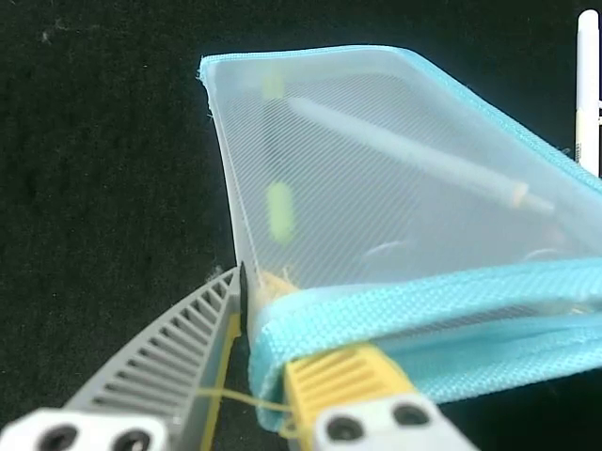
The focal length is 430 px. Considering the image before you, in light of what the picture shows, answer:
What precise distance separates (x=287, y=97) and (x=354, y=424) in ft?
0.690

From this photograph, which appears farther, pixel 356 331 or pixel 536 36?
pixel 536 36

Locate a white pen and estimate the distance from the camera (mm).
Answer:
(589,85), 273 mm

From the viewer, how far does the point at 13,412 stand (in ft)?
0.729

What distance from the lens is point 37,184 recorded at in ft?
0.824

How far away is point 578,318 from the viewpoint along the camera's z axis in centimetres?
12.6

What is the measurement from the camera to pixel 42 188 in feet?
0.823

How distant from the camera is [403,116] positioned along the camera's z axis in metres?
0.249

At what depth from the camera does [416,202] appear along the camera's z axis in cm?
20.7

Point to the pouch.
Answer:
(376, 215)

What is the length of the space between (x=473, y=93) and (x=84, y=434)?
277mm

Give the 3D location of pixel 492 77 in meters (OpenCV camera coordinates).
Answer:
(0.129, -0.091, 0.275)

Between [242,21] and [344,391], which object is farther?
[242,21]

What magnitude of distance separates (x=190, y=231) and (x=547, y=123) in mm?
230

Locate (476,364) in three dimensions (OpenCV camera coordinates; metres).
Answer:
(0.053, 0.041, 0.122)

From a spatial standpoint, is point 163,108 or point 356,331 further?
point 163,108

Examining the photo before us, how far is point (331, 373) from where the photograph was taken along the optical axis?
0.089 meters

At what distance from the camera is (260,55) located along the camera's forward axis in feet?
0.882

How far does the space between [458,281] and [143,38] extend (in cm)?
25.0

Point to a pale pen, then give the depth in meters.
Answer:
(413, 155), 0.231 meters

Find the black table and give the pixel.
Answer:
[104, 188]
